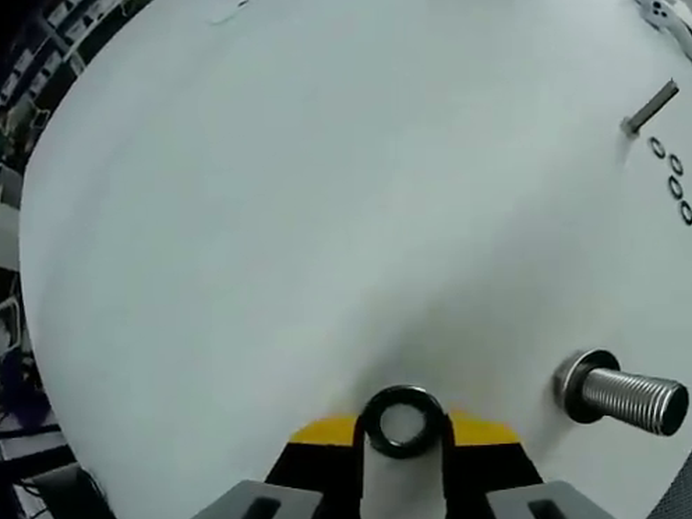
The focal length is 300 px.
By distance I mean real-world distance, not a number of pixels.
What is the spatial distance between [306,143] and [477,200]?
9.6 cm

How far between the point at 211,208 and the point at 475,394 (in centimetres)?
16.8

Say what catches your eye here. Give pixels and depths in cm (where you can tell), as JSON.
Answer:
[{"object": "thick silver threaded stud", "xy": [625, 395], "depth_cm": 5.9}, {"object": "white round table", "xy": [283, 200], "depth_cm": 14.9}, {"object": "black metal ring washer", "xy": [402, 422]}]

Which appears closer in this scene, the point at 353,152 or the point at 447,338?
the point at 447,338

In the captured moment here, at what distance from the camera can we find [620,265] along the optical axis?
0.107 meters

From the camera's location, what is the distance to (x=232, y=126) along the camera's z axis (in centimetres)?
17.0

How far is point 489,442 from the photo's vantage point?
68 millimetres

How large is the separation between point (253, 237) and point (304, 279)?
0.037 meters

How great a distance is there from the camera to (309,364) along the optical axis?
12.9 centimetres

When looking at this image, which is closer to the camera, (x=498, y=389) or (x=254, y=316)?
(x=498, y=389)

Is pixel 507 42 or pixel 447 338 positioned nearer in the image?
pixel 447 338

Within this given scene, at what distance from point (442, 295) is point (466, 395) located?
0.047 m

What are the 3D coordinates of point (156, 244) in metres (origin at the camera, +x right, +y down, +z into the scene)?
(-0.123, -0.012, 0.163)

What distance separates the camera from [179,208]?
16.4 cm

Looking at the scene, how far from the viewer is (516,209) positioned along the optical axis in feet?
0.412

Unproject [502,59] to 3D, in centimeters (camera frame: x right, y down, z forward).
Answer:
(9.9, -14.3, 14.8)

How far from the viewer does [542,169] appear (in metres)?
0.127

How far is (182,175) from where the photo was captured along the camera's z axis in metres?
0.170
